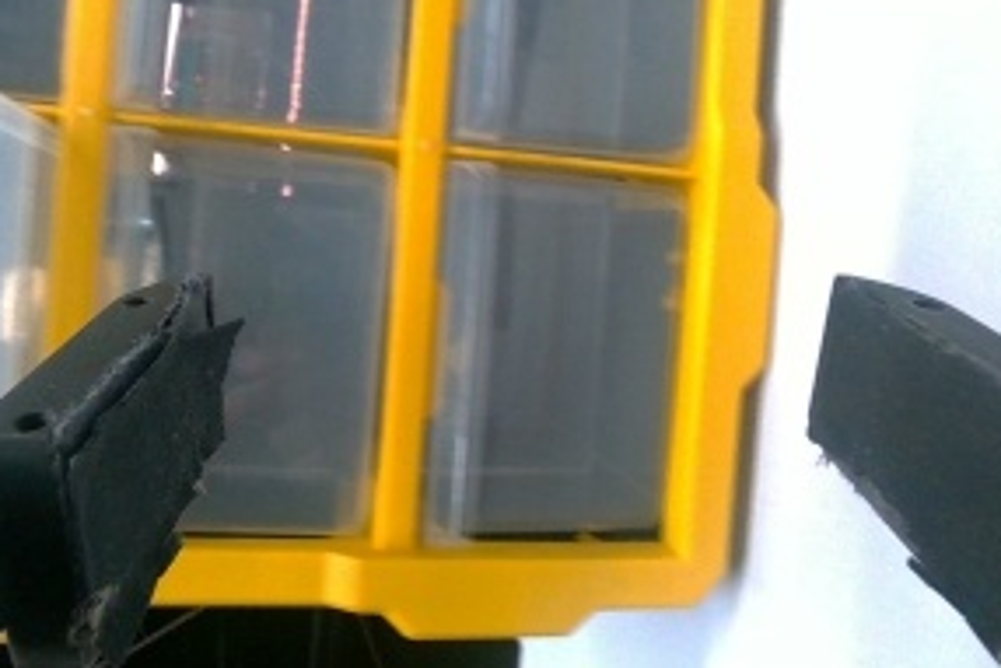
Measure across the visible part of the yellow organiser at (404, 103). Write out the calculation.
True size ≈ 21.5 cm
Edge pixels: (54, 243), (771, 243)
Apparent size = 771 - 54 = 717 px
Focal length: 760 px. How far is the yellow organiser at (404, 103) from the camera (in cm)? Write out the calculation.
Depth = focal length × true size / apparent size = 760 × 21.5 / 717 = 22.8 cm
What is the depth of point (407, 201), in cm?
22.6
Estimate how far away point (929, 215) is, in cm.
18.6
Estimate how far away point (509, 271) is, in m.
0.238
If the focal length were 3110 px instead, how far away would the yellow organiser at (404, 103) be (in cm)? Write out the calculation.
Depth = focal length × true size / apparent size = 3110 × 21.5 / 717 = 93.3 cm
